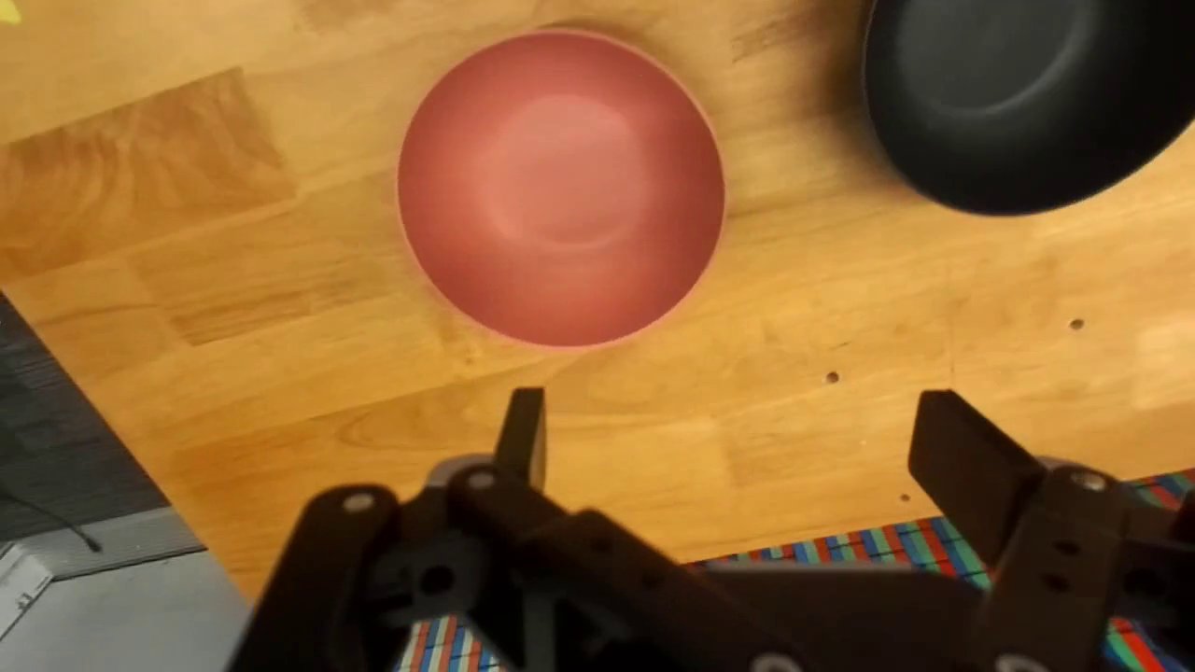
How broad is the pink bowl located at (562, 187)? Around 17.3 centimetres across.
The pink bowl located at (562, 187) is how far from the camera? 41.6 centimetres.
